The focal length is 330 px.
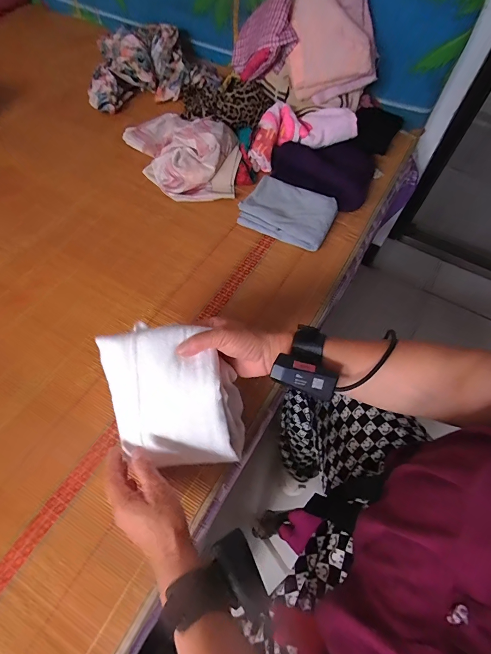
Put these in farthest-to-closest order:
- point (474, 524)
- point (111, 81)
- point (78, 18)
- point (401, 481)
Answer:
1. point (78, 18)
2. point (111, 81)
3. point (401, 481)
4. point (474, 524)

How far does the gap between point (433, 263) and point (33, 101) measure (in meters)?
1.519

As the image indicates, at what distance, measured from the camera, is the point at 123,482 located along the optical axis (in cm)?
38.1

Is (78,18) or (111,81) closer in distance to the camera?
(111,81)

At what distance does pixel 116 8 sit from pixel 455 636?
1536 mm

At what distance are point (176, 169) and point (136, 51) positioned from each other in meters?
0.429

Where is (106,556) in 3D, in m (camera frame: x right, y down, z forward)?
(-0.173, 0.286, 0.415)

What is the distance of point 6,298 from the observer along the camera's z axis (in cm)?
59.1

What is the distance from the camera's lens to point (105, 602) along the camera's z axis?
1.294 feet

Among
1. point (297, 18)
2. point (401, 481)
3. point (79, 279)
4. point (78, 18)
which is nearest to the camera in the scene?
point (401, 481)

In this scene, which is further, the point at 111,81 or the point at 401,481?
the point at 111,81

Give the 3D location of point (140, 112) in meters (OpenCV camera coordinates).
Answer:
(-0.284, -0.576, 0.898)

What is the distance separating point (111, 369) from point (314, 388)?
0.238 m

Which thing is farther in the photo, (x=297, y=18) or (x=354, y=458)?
(x=297, y=18)

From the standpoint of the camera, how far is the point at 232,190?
75.7 cm

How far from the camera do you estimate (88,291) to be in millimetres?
604

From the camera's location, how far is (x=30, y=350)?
54.7cm

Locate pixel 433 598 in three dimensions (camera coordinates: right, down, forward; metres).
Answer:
(0.116, 0.167, 0.204)

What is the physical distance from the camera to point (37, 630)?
380 millimetres

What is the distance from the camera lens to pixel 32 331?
563mm

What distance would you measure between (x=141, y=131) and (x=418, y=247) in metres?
1.198

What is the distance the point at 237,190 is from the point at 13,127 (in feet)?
1.965

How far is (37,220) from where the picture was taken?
0.689m
